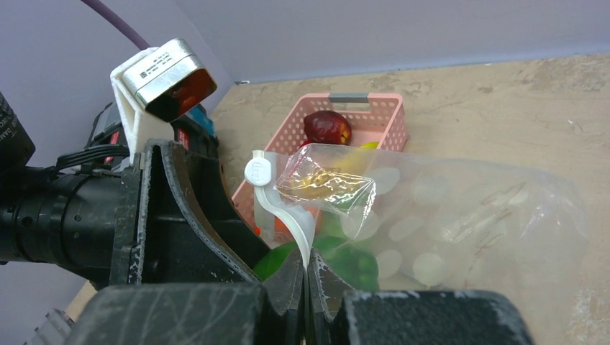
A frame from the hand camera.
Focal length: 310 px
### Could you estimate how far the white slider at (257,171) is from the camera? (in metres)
0.171 m

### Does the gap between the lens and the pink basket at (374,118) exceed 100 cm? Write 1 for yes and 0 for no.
0

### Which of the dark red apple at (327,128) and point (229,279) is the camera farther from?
The dark red apple at (327,128)

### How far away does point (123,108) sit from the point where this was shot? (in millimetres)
182 mm

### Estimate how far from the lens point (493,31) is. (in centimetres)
53.6 cm

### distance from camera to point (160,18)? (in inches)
30.8 in

